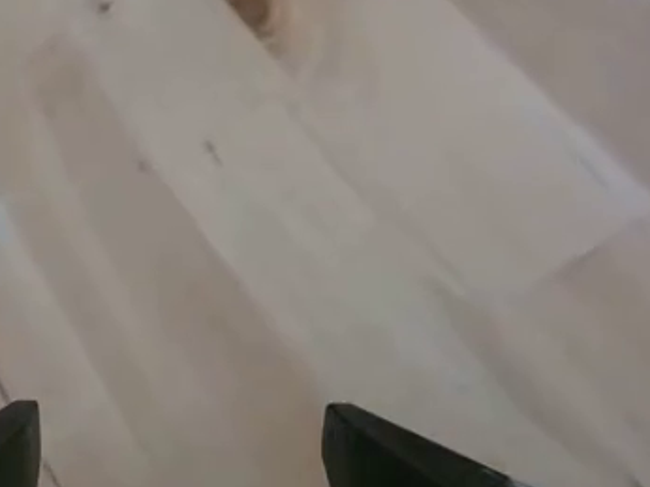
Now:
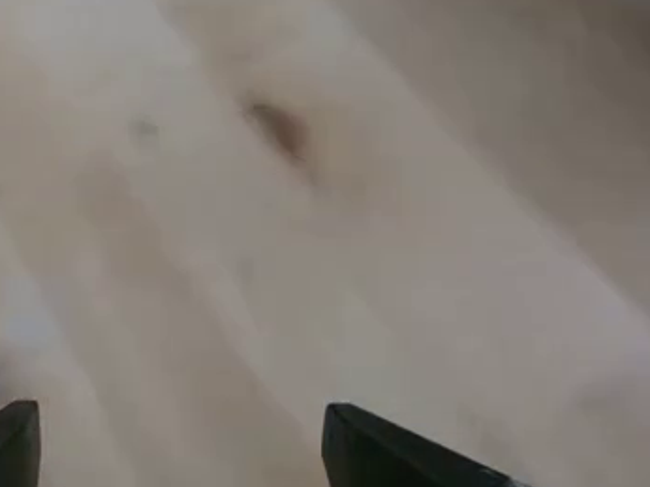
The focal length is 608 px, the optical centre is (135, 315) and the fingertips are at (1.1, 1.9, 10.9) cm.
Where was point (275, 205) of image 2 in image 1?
[242, 84]
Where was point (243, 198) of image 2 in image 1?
[208, 77]
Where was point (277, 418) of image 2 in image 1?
[255, 320]
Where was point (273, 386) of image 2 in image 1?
[248, 280]
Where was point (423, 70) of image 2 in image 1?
out of view
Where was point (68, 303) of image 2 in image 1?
[26, 200]
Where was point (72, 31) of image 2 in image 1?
out of view
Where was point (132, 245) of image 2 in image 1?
[92, 134]
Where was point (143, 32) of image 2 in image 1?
out of view
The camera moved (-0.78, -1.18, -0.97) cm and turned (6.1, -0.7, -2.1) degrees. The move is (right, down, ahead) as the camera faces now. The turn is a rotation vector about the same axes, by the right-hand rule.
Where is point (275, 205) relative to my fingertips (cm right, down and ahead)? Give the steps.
Same point in image 1: (242, 84)
Lens distortion: small
With the camera's turn undone = (242, 84) rotated by (-6.1, 0.7, 2.1) degrees = (253, 159)
Parallax in y = 159 - 205 = -46 px
Pixels from centre = 159 - 315 = -156 px
Depth = (focal length * move down - pixels from centre * move ahead) / parallax = (608 * (-1.18) - (-156) * (-0.97)) / (-46) = (-717.44 - 151.32) / (-46) = -868.76 / (-46) = 18.9 cm
Right of the camera = (x - centre x) * depth / focal length = (275 - 135) * 18.9 / 608 = 4.4 cm
Down from the camera = (y - centre y) * depth / focal length = (205 - 315) * 18.9 / 608 = -3.4 cm
Offset = (right, down, depth) - fingertips = (4.4, -3.4, 18.9) - (1.1, 1.9, 10.9) = (3.3, -5.3, 8.0) cm
If I closed now, would that point be between the fingertips? no
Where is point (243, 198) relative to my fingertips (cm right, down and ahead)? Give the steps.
Same point in image 1: (208, 77)
Lens distortion: small
With the camera's turn undone = (208, 77) rotated by (-6.1, 0.7, 2.1) degrees = (220, 151)
Parallax in y = 151 - 198 = -47 px
Pixels from centre = 151 - 315 = -164 px
Depth = (focal length * move down - pixels from centre * move ahead) / parallax = (608 * (-1.18) - (-164) * (-0.97)) / (-47) = (-717.44 - 159.08) / (-47) = -876.52 / (-47) = 18.6 cm
Right of the camera = (x - centre x) * depth / focal length = (243 - 135) * 18.6 / 608 = 3.3 cm
Down from the camera = (y - centre y) * depth / focal length = (198 - 315) * 18.6 / 608 = -3.6 cm
Offset = (right, down, depth) - fingertips = (3.3, -3.6, 18.6) - (1.1, 1.9, 10.9) = (2.2, -5.5, 7.7) cm
If I closed now, would that point be between the fingertips? no
